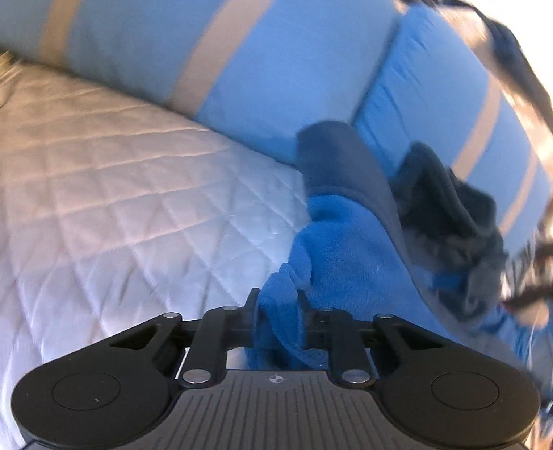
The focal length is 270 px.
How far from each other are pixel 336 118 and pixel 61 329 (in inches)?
13.57

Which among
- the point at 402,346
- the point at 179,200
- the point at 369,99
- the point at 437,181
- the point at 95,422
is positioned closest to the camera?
the point at 95,422

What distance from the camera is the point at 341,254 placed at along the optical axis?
0.17m

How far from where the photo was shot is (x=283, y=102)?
28.7 centimetres

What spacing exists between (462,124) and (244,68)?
32.8cm

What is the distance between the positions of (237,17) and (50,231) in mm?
267

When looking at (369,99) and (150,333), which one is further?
(369,99)

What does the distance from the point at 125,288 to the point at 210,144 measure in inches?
7.71

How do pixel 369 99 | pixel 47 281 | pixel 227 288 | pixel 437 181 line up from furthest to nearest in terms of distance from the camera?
pixel 369 99 → pixel 437 181 → pixel 227 288 → pixel 47 281

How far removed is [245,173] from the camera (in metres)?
0.29

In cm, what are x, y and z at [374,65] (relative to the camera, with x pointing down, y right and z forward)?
(-21.6, 13.2, 30.3)

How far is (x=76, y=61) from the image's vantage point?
21.5cm

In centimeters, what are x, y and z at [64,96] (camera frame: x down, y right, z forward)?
(-15.4, -24.8, 21.6)

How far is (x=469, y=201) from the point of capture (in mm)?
320

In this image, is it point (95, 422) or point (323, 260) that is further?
point (323, 260)

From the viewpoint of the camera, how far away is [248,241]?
0.755ft

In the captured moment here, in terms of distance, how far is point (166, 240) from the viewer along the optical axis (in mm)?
193

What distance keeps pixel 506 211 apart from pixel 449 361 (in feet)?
1.82

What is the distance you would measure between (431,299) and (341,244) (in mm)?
209

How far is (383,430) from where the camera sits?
0.04 m

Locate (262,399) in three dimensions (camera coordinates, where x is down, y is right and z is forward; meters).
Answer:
(0.039, -0.003, 0.052)

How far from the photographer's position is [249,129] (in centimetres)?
31.0

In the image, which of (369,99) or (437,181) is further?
(369,99)
